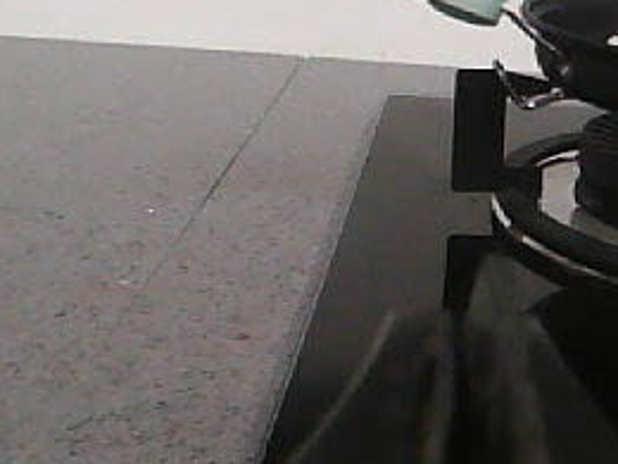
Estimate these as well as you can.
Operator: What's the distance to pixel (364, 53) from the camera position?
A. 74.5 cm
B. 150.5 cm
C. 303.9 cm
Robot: A
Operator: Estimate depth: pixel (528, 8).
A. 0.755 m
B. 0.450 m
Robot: B
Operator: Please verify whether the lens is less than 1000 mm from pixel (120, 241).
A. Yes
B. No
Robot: A
